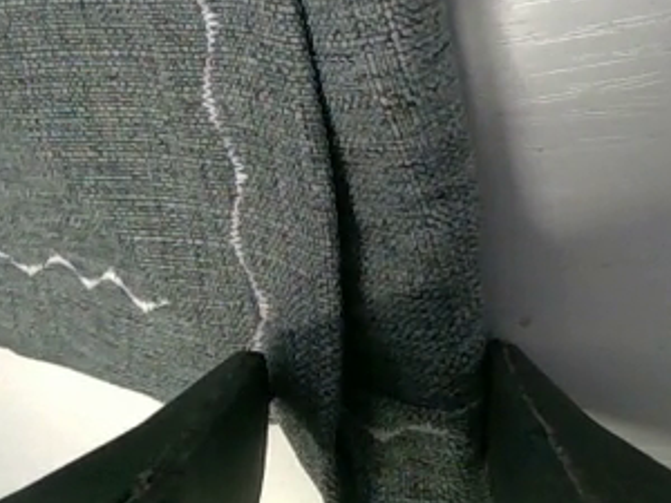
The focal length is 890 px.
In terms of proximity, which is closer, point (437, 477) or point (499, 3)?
point (499, 3)

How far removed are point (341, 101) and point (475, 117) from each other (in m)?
0.019

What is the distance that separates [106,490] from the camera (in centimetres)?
8.7

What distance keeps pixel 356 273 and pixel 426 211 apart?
0.68 inches

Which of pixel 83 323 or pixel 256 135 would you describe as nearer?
pixel 256 135

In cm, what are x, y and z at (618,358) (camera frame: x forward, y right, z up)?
(13.3, 4.3, -1.6)

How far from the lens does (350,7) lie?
0.120m

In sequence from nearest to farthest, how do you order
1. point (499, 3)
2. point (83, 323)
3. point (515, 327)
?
point (499, 3) → point (515, 327) → point (83, 323)

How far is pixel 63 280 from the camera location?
193mm

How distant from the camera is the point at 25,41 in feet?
0.539

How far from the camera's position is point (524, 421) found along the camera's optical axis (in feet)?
0.354

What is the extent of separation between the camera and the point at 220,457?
0.323ft

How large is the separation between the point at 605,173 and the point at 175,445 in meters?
0.066

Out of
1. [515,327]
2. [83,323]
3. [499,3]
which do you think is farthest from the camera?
[83,323]

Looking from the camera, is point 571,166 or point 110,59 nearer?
point 571,166

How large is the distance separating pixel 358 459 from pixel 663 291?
60 millimetres

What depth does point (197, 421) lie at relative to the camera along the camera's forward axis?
0.109m

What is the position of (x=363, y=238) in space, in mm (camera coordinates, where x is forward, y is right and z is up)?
(136, 4, 2)

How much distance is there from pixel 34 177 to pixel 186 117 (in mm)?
48

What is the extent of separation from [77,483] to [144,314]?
3.62 inches

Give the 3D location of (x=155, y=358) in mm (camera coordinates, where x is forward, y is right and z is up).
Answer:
(186, -37, -22)

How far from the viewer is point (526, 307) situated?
137 millimetres

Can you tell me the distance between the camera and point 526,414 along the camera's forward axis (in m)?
0.108
